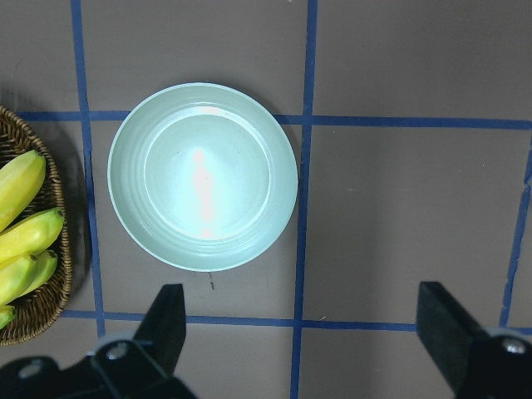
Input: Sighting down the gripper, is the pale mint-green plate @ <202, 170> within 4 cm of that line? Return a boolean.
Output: False
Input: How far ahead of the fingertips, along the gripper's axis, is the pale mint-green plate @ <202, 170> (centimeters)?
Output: 26.6
